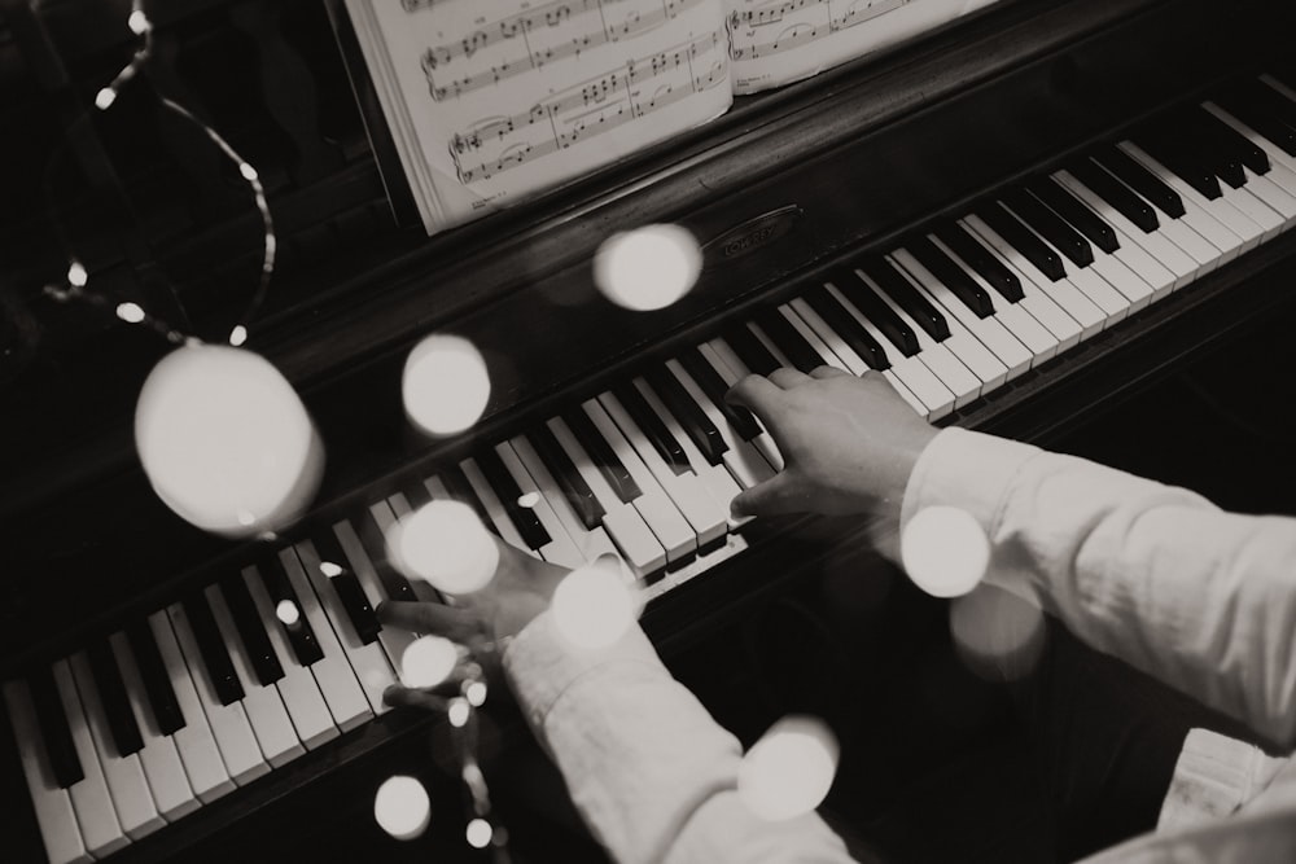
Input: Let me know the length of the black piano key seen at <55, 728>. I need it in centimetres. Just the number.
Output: 8.4
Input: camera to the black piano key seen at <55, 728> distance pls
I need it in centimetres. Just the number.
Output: 95.8
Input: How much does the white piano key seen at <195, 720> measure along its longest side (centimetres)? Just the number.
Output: 13.8
